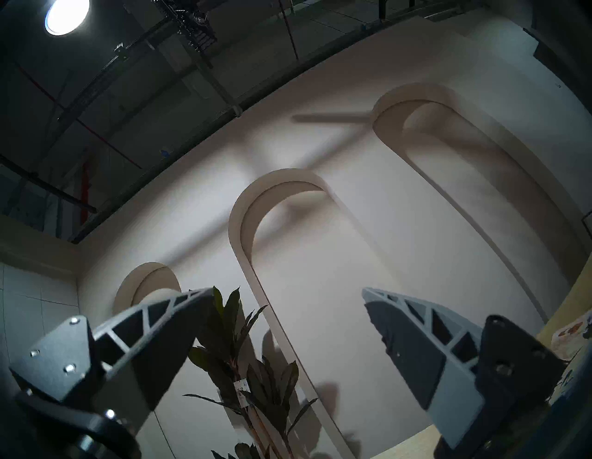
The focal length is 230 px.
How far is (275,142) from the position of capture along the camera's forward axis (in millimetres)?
1807

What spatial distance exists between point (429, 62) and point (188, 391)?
3.262m

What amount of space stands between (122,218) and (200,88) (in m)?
2.630

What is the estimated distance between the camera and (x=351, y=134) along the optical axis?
5.331ft

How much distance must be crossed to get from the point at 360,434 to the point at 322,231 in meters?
1.294

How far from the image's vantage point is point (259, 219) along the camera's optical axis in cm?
180.4

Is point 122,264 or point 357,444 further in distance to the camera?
point 122,264

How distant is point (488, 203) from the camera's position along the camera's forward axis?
4.367 ft

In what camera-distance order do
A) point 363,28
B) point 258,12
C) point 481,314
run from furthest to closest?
point 258,12 → point 363,28 → point 481,314

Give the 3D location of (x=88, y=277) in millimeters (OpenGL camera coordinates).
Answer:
(-1977, -488, -1895)

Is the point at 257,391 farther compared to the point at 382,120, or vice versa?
the point at 382,120

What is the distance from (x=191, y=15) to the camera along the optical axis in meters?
1.134

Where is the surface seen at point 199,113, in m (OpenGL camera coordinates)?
(-1.588, 1.987, -3.704)

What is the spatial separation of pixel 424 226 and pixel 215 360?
1345mm

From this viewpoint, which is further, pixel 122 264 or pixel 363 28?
pixel 363 28

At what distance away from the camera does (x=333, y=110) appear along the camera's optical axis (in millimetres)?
1759

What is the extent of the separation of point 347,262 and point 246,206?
2.972ft

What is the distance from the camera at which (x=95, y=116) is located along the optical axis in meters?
2.904

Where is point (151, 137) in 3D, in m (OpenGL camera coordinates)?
(-2.374, 1.534, -3.550)

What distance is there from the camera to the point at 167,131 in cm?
362.7

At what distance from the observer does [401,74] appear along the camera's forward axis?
1698 mm

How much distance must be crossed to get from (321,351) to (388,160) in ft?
4.272

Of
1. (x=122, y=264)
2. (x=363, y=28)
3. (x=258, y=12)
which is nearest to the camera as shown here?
(x=122, y=264)
